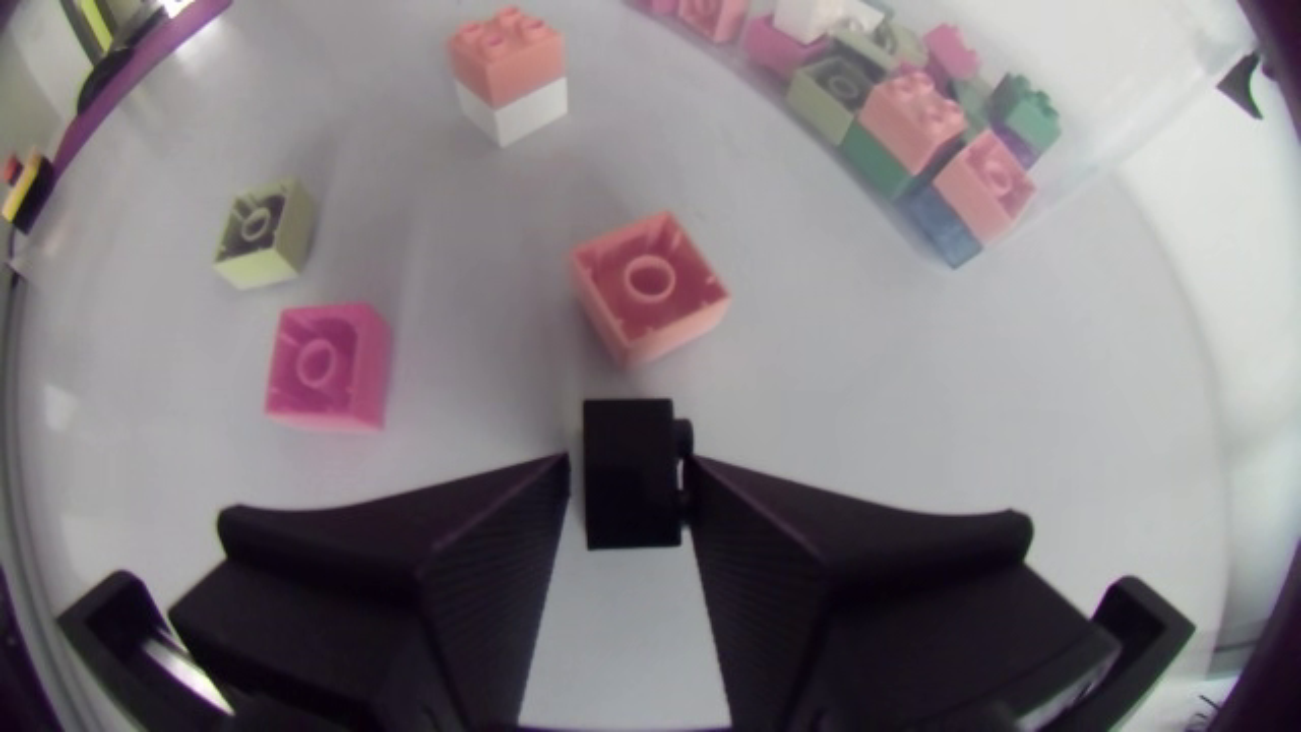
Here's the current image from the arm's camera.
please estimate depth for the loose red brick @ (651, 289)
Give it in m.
Depth: 0.122 m.
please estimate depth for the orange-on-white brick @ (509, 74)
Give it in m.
Depth: 0.132 m.
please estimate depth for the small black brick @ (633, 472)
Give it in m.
Depth: 0.097 m.
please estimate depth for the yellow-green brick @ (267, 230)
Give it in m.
Depth: 0.116 m.
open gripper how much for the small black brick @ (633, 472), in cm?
Somewhere near 2.0 cm.
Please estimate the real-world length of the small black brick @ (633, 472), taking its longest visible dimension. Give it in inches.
About 1.3 in, I think.
